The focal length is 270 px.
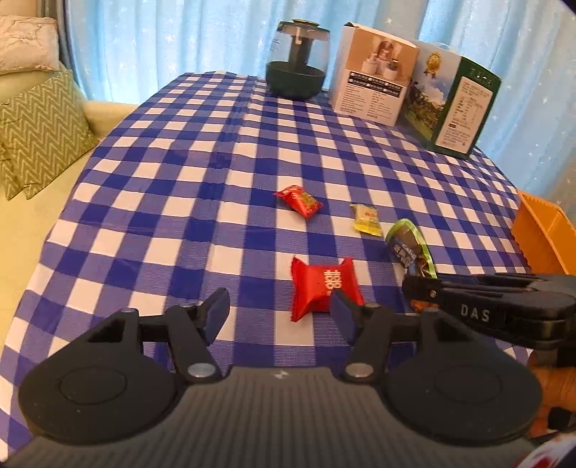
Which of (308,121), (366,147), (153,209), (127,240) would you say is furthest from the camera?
(308,121)

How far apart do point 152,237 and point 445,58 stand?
53.7 cm

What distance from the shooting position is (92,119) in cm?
81.1

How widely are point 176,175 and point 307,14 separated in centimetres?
66.2

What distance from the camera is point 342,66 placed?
436mm

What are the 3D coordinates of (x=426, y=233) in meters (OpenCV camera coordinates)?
(0.169, 0.006, 0.281)

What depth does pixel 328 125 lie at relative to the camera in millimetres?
433

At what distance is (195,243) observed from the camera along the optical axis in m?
0.22

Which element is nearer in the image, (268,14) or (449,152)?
(449,152)

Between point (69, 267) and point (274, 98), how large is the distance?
0.47 metres

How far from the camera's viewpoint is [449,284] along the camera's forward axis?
6.02 inches

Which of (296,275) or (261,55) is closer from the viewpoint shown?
(296,275)

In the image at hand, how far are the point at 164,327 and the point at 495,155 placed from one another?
1055 mm

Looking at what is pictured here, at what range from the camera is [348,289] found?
189 millimetres

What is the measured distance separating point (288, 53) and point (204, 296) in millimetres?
486

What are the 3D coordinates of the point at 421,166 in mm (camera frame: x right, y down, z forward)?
(231, -101, 391)

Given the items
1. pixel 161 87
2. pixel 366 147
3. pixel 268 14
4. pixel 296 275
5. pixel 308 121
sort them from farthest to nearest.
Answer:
pixel 161 87
pixel 268 14
pixel 308 121
pixel 366 147
pixel 296 275

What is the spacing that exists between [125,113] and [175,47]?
0.30 m

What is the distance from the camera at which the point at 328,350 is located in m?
0.18

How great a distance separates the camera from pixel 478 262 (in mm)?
263

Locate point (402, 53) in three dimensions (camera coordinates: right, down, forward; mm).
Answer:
(229, -328, 388)

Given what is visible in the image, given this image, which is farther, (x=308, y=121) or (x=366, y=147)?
(x=308, y=121)

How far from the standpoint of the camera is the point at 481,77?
328 mm
